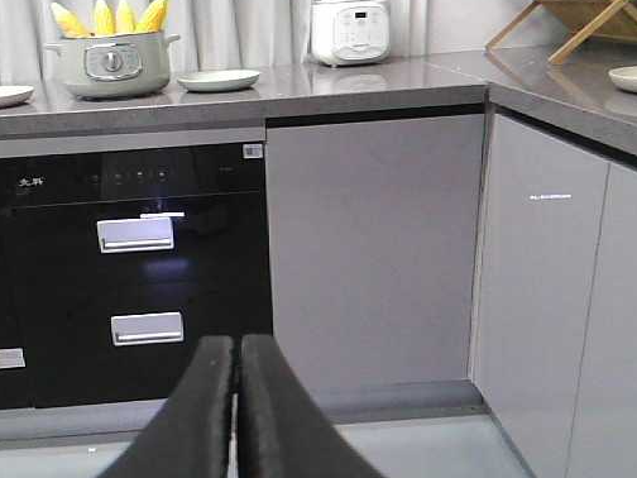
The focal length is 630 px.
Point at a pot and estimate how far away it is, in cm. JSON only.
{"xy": [116, 65], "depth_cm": 133.5}
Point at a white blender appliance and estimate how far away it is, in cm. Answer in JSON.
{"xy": [353, 4], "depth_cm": 163.3}
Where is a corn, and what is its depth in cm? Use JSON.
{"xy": [71, 27], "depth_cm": 141.8}
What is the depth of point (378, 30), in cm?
165.8
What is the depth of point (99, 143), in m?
1.315
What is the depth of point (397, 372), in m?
1.537
